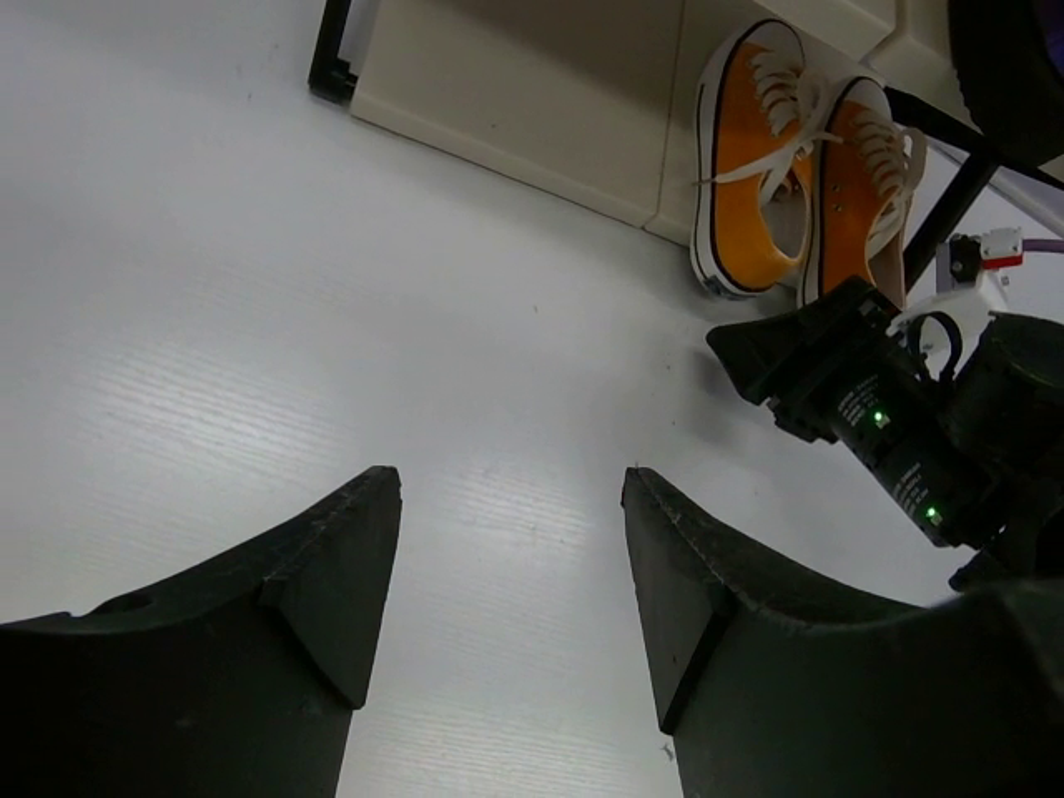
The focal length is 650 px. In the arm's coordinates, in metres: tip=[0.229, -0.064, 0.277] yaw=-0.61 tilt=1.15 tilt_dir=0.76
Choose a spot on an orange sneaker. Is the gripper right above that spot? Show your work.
Orange sneaker: pixel (762, 108)
Going straight down, the gripper lands at: (352, 527)
Error right in the image ≈ 0.266 m
Error up in the image ≈ 0.300 m
Image right, in the arm's axes = (cos(yaw), sin(yaw)) = (cos(-0.61), sin(-0.61)) = (0.820, -0.573)
Image up, in the arm's axes = (-sin(yaw), cos(yaw)) = (0.573, 0.820)
Move = error right × image right + error up × image up = 0.266 × (0.820, -0.573) + 0.300 × (0.573, 0.820) = (0.390, 0.094) m
Goal = tip + move = (0.229, -0.064) + (0.390, 0.094) = (0.619, 0.030) m
Length of the move = √(0.390² + 0.094²) = 0.401 m
Lined up (within 0.02 m)? 0.401 ≥ 0.02, so no
